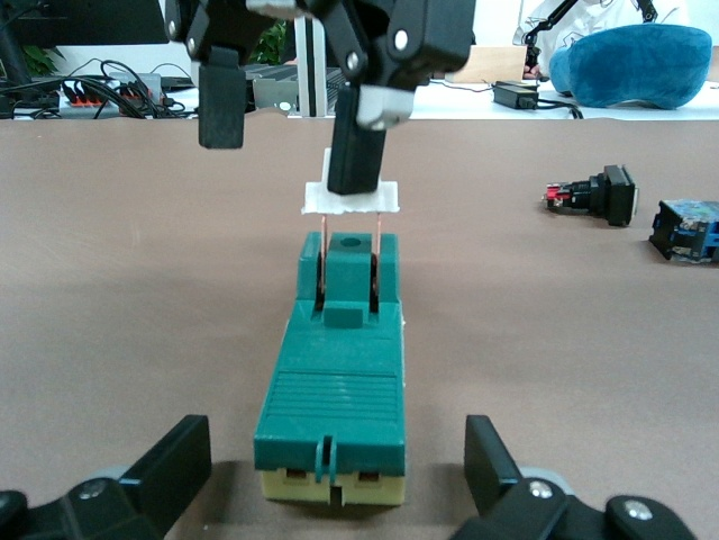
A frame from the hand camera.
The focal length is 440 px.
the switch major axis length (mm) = 103
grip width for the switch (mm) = 43
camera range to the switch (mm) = 140
